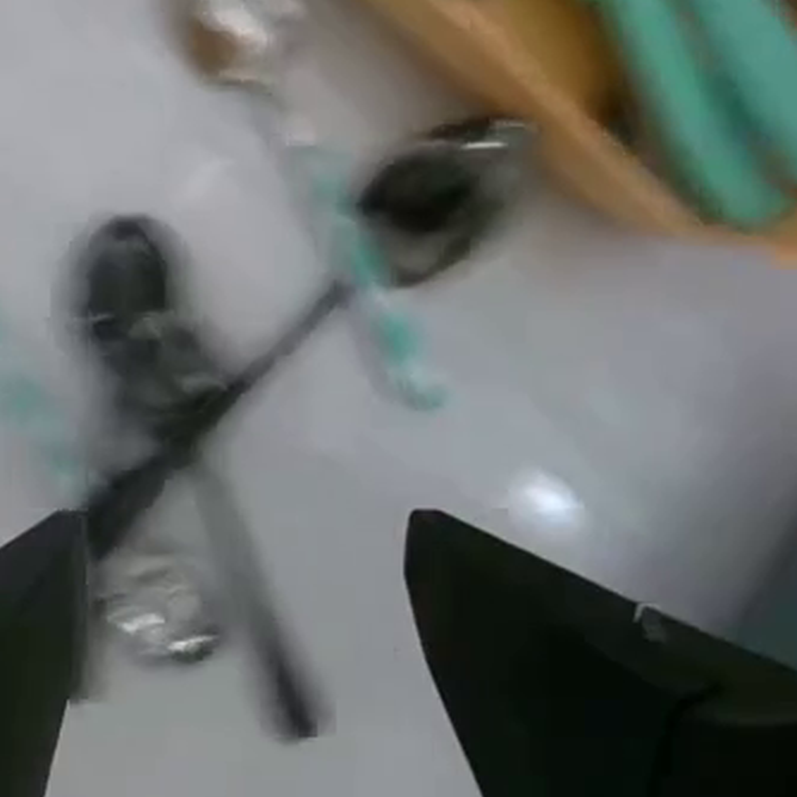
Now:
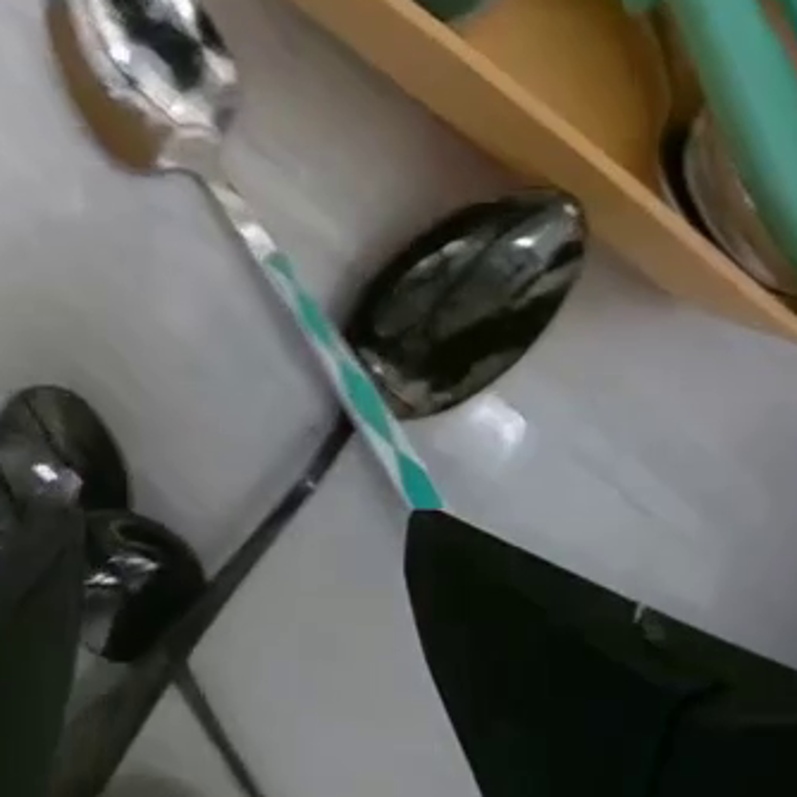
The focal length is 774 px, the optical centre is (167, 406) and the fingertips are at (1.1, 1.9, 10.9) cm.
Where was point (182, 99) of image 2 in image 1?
[255, 24]
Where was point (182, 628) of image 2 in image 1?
[199, 419]
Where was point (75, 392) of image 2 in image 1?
[145, 228]
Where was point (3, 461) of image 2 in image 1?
[85, 284]
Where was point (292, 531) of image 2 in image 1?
[289, 366]
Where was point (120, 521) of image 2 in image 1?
[160, 322]
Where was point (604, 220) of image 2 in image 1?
[555, 148]
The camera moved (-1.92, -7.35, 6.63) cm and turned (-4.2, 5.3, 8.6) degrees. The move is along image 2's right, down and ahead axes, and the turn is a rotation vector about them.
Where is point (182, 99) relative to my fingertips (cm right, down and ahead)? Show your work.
In image 1: (255, 24)
Lens distortion: small
With the camera's turn undone = (255, 24) rotated by (4.2, -5.3, -8.6) degrees = (121, -52)
Disparity in y = -52 − 99 = -151 px
Pixels from centre = -52 − 406 = -458 px
Depth = (focal length × move down − pixels from centre × move ahead) / disparity = (774 × (-7.35) − (-458) × 6.63) / (-151) = (-5688.9 − (-3036.54)) / (-151) = -2652.36 / (-151) = 17.6 cm
Right of the camera = (x − centre x) × depth / focal length = (182 − 167) × 17.6 / 774 = 0.3 cm
Down from the camera = (y − centre y) × depth / focal length = (99 − 406) × 17.6 / 774 = -7.0 cm
From the fingertips = (right, down, depth) − fingertips = (0.3, -7.0, 17.6) − (1.1, 1.9, 10.9) = (-0.8, -8.9, 6.7) cm
Would closing now pinch that exact spot? no
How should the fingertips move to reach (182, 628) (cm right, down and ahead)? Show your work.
In image 1: (199, 419)
Lens distortion: small
With the camera's turn undone = (199, 419) rotated by (4.2, -5.3, -8.6) degrees = (125, 363)
Disparity in y = 363 − 628 = -265 px
Pixels from centre = 363 − 406 = -43 px
Depth = (focal length × move down − pixels from centre × move ahead) / disparity = (774 × (-7.35) − (-43) × 6.63) / (-265) = (-5688.9 − (-285.09)) / (-265) = -5403.81 / (-265) = 20.4 cm
Right of the camera = (x − centre x) × depth / focal length = (182 − 167) × 20.4 / 774 = 0.4 cm
Down from the camera = (y − centre y) × depth / focal length = (628 − 406) × 20.4 / 774 = 5.9 cm
From the fingertips = (right, down, depth) − fingertips = (0.4, 5.9, 20.4) − (1.1, 1.9, 10.9) = (-0.7, 4.0, 9.5) cm
Would closing now pinch that exact spot? no
